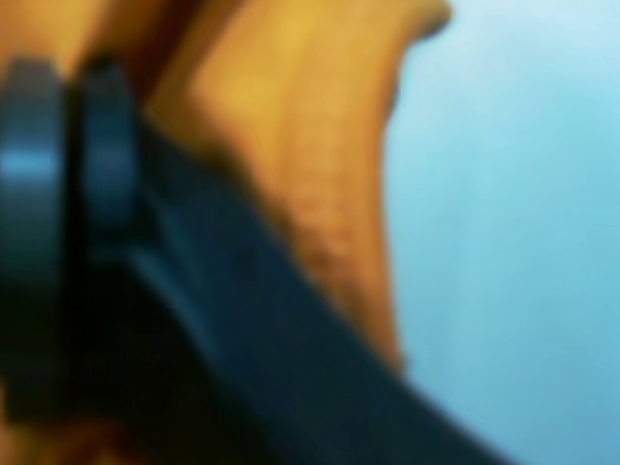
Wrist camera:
Which sits closer to the camera, the spot at pixel 162,188 or the spot at pixel 565,389, in this frame?
=> The spot at pixel 162,188.
Need to know how much deeper the spot at pixel 436,97 is than the spot at pixel 346,451.
=> Approx. 6.3cm.
How long would a straight line from the spot at pixel 329,226 to the spot at pixel 162,188 be?
=> Approx. 3.3cm.
What is the distance between the camera and the spot at pixel 19,191?
=> Approx. 8.5cm.
Distance between the spot at pixel 19,191 and the spot at pixel 346,451 please
=> Approx. 4.3cm.
Camera-to-spot at pixel 586,191 range?
=> Approx. 12.8cm.
What's the length of the vector from the spot at pixel 436,97 to the spot at pixel 586,191?
=> Approx. 2.3cm.
For this image, determine the depth of the spot at pixel 329,226.
=> Approx. 11.7cm.
